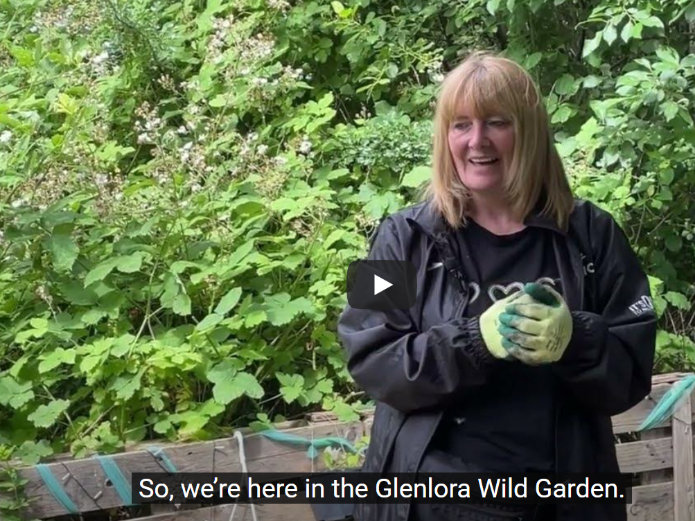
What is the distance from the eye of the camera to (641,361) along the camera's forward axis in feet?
5.78

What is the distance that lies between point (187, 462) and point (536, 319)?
148 cm

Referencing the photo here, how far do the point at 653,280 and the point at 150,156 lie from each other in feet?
7.22

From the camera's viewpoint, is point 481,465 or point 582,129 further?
point 582,129

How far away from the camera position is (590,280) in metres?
1.80

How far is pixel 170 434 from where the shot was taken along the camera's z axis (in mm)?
2922

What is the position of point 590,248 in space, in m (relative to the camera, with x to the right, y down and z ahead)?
(0.44, -0.02, 1.82)

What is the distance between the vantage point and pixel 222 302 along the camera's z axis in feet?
10.3

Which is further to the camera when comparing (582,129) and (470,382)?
(582,129)

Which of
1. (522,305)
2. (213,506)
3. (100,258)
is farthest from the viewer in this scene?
(100,258)

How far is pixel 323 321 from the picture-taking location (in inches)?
133

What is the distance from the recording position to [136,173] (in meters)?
4.16

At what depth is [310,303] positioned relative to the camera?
3.26m

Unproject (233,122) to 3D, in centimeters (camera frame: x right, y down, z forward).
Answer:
(-47, -57, 421)

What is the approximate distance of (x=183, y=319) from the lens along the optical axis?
344 centimetres

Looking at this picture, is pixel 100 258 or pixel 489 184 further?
pixel 100 258

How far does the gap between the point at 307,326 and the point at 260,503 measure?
2.29 feet

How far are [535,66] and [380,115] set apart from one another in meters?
0.80

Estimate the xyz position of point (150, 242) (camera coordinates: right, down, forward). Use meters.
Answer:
(-0.66, -0.06, 3.43)

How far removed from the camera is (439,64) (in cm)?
485

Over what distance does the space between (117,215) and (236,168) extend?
583 mm

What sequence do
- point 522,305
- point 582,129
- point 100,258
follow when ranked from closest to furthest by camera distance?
point 522,305, point 100,258, point 582,129

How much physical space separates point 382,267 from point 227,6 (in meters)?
3.26
